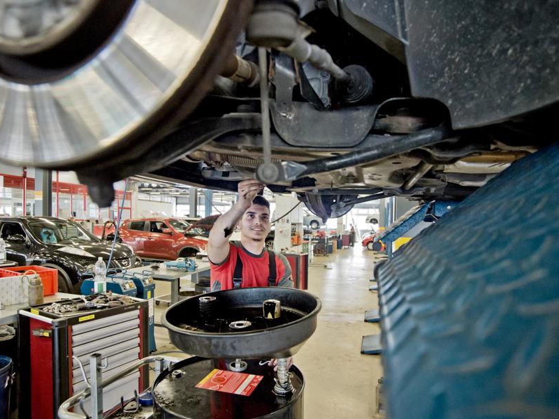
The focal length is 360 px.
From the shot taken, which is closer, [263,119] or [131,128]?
[131,128]

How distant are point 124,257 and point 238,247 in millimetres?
3492

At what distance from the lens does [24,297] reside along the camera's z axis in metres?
2.29

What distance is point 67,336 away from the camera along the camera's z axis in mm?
2015

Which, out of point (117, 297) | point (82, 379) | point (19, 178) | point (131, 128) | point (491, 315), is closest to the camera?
point (491, 315)

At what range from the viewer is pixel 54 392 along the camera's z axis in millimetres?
1984

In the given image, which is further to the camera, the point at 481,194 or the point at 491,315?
the point at 481,194

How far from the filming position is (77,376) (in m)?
2.09

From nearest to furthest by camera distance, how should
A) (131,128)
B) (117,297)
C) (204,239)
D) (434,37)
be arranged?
(131,128) → (434,37) → (117,297) → (204,239)

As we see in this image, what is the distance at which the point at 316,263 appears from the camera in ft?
30.9

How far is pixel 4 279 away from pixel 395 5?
101 inches

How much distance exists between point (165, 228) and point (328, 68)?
24.3 feet

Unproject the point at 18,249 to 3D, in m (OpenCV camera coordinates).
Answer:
(-3.42, 0.53, 4.67)

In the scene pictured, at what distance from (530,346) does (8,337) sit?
9.73 feet

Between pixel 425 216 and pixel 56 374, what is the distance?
10.0 ft

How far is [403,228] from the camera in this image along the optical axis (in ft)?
12.2

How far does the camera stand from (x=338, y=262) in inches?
388

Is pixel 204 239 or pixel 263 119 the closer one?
pixel 263 119

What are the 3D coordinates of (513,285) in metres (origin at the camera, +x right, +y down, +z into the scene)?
(0.23, 0.08, 0.35)

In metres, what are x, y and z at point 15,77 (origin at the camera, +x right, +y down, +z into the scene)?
(-0.41, -0.21, 0.56)

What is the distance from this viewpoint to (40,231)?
4.88 m

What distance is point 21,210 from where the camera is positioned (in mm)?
12805

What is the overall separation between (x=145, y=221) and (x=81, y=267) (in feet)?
11.3
